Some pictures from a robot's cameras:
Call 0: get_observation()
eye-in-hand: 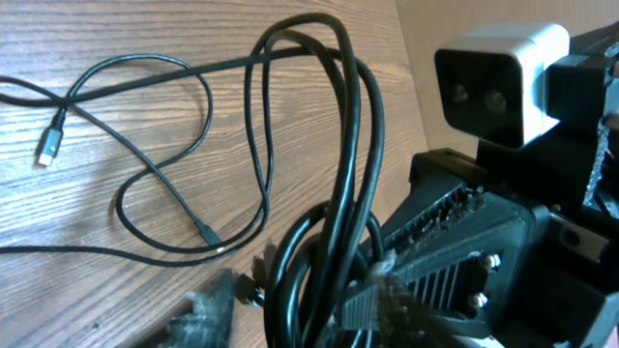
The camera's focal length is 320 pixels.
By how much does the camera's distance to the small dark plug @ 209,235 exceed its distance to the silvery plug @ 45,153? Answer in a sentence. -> The depth gap between the silvery plug @ 45,153 and the farther small dark plug @ 209,235 is 10.1cm.
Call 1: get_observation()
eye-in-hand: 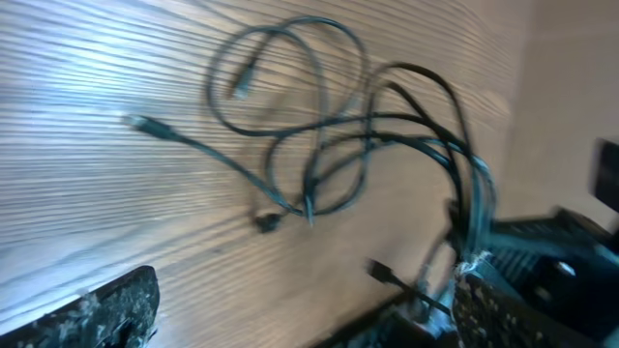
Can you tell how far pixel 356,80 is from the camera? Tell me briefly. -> The camera's distance to pixel 356,80 comes out to 36.3cm.
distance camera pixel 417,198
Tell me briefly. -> The camera sees pixel 417,198 at a depth of 52.8cm.
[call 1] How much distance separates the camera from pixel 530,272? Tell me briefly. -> In camera coordinates, pixel 530,272 has a depth of 21.1cm.
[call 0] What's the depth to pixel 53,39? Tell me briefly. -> Along the camera's viewing axis, pixel 53,39 is 25.1cm out.
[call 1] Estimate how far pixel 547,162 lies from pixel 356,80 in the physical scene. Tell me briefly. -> The straight-line distance between pixel 356,80 and pixel 547,162 is 67.5cm.
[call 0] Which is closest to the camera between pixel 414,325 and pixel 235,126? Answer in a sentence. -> Weighing pixel 414,325 against pixel 235,126 for camera distance, the nearer is pixel 414,325.
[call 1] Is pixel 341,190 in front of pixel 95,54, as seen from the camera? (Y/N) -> N
